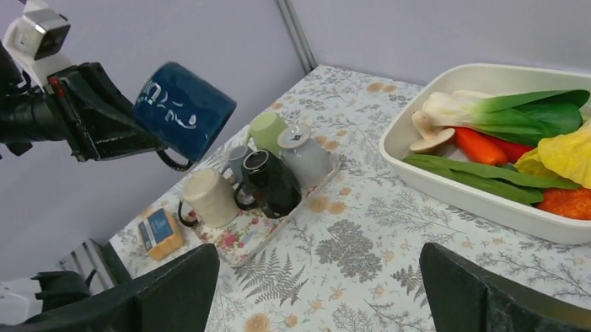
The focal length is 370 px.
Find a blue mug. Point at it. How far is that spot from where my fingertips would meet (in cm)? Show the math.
Where the fingertips would meet: at (319, 250), depth: about 14.9 cm
Blue mug: at (182, 110), depth: about 38.7 cm
Ahead = object depth - fingertip depth = 38.7 - 14.9 = 23.8 cm
Right of the fingertips: about -14.7 cm
Down from the fingertips: about -11.9 cm
Straight-line distance = sqrt(ahead^2 + right^2 + down^2) = sqrt(23.8^2 + (-14.7)^2 + (-11.9)^2) = 30.4 cm
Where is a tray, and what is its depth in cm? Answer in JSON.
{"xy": [500, 79], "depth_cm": 62.5}
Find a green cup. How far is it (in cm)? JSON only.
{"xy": [266, 127], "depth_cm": 70.0}
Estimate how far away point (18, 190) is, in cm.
72.4
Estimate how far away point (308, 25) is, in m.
0.942
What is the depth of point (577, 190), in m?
0.436
